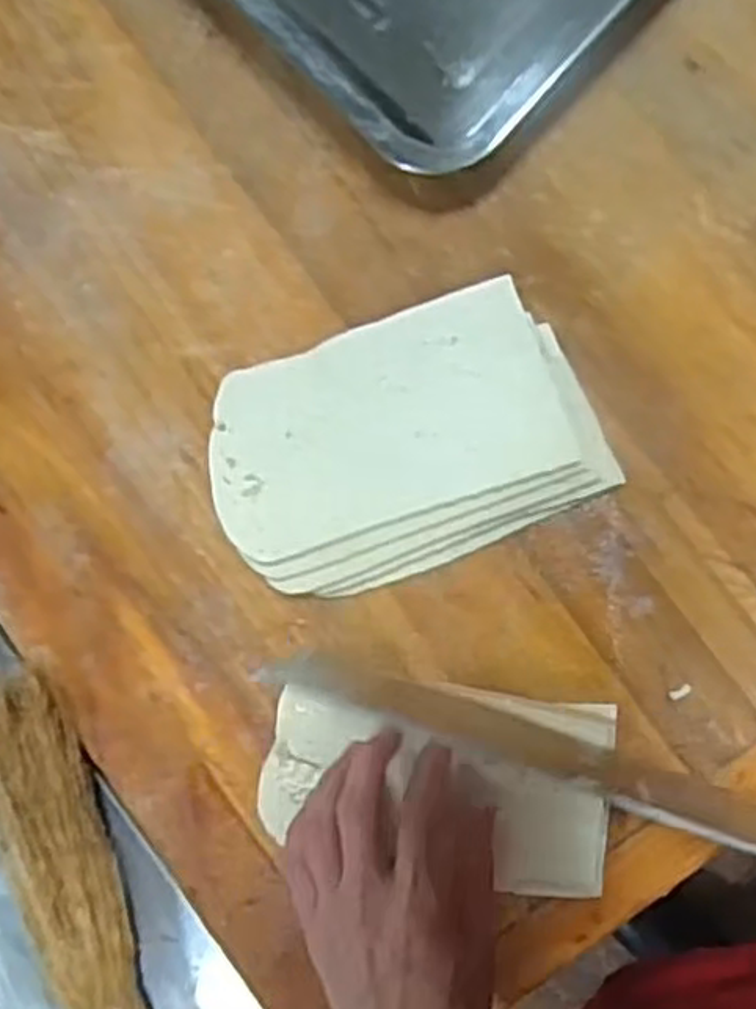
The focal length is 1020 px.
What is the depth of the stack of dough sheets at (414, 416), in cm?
45.8
